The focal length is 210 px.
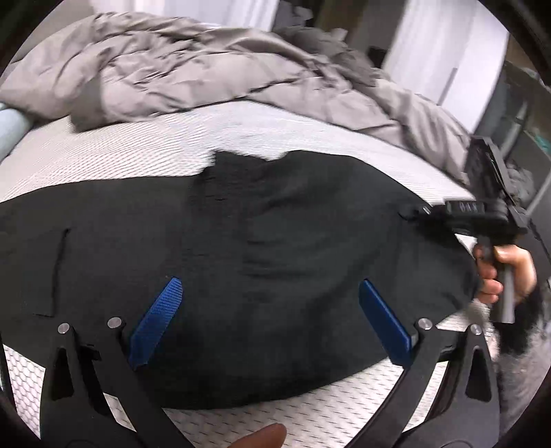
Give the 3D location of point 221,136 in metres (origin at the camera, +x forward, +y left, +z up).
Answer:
(0.392, 0.097, 0.161)

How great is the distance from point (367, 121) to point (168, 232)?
66.5cm

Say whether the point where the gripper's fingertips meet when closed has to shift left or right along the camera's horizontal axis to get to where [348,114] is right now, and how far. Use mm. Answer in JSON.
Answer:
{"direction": "right", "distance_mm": 247}

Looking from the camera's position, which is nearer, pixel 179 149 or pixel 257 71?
pixel 179 149

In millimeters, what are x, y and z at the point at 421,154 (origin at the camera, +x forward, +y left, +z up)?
(619, -564, 236)

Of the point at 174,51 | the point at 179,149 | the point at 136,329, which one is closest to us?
the point at 136,329

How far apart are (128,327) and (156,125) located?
0.44m

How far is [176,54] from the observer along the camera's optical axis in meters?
0.47

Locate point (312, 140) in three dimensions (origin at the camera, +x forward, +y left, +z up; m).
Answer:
(0.470, -0.099, 0.183)

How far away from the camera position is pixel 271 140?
0.42 meters

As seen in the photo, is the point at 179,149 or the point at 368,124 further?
the point at 368,124

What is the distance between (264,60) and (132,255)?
2.113 ft

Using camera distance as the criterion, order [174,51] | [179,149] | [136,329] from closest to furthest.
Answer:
[136,329]
[179,149]
[174,51]

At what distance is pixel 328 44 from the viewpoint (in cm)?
59.2

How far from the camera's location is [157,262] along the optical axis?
167mm

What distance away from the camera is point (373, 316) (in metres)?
0.09

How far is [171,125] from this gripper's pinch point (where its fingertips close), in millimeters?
411

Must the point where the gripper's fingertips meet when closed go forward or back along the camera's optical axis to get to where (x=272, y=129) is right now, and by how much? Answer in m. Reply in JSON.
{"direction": "forward", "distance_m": 0.331}

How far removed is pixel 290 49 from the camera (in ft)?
1.77

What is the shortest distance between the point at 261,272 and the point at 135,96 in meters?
0.50

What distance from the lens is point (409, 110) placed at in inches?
22.53

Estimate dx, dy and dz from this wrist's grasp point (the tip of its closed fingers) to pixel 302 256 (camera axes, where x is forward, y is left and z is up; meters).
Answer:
(0.075, -0.032, -0.003)

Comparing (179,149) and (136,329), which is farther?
(179,149)

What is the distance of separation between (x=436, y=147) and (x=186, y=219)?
0.83 metres

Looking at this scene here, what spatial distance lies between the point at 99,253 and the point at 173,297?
0.13 m

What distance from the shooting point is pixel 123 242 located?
0.17 m

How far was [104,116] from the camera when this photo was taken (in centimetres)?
31.9
